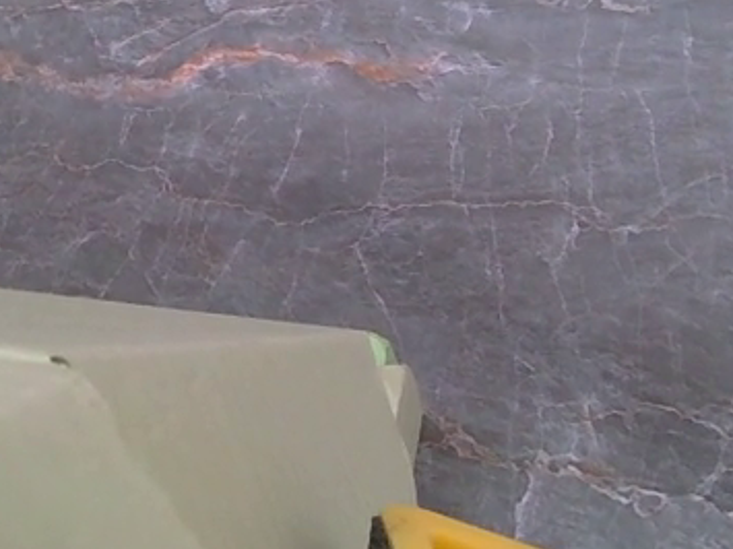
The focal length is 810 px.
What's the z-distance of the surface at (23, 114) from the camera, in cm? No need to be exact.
26 cm.

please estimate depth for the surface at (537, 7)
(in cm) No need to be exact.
23 cm.

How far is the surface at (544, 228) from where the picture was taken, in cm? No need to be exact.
21 cm.

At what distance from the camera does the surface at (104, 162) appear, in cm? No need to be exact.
24 cm.

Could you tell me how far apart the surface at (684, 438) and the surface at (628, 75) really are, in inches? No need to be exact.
4 in.

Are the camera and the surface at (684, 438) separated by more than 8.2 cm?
Yes.

